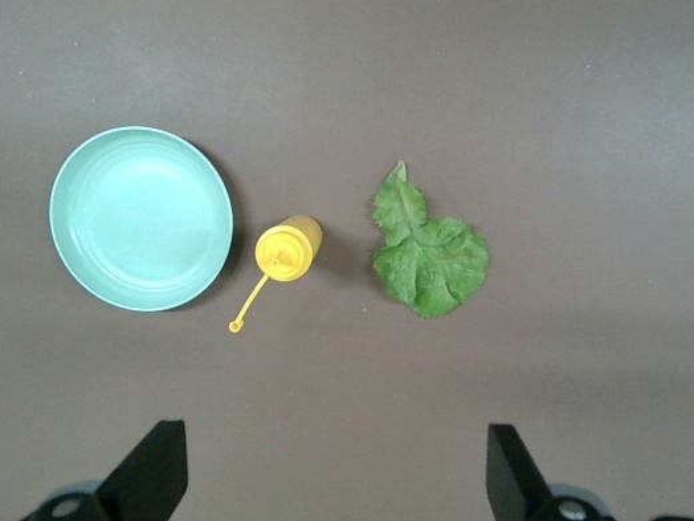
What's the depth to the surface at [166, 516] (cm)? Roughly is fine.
14 centimetres
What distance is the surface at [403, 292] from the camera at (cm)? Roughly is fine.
55 centimetres
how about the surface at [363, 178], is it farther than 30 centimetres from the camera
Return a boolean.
True
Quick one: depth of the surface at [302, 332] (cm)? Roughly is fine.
59 centimetres
